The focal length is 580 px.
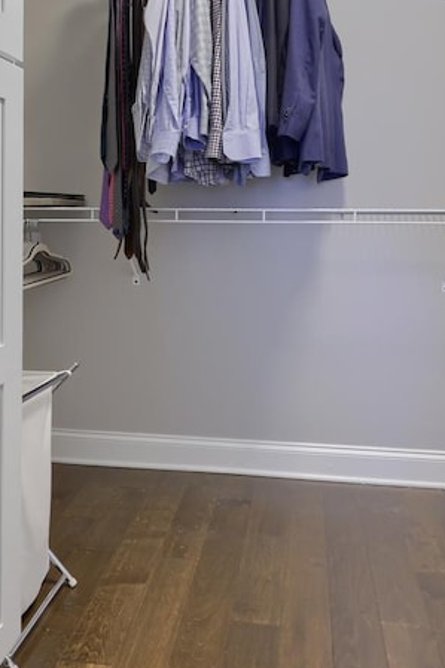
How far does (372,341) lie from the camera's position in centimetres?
224

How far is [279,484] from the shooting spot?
2.34 metres

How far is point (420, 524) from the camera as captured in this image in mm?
2056

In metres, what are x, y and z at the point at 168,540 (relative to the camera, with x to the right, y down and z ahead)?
(-0.16, 0.61, 1.97)

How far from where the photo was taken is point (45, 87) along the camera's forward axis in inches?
87.1

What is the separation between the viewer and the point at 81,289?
93.8 inches

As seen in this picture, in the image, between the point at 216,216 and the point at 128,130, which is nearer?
the point at 128,130

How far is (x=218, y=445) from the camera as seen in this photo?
2415 mm

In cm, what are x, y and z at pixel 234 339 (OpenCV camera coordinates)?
(5, 0, 233)

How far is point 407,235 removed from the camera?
7.01 feet

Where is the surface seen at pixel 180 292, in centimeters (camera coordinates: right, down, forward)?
(-17, -19, 232)

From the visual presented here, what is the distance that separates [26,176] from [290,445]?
1529 mm

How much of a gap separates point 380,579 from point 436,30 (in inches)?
72.0

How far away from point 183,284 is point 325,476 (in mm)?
910

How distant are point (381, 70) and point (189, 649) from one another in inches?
74.6

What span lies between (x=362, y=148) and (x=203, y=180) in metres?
0.68

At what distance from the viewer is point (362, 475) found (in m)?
2.34

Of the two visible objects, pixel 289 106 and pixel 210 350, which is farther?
pixel 210 350

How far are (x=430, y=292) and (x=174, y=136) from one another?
114 cm

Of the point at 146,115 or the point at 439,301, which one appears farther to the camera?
the point at 439,301

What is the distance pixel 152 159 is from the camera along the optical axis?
5.68ft
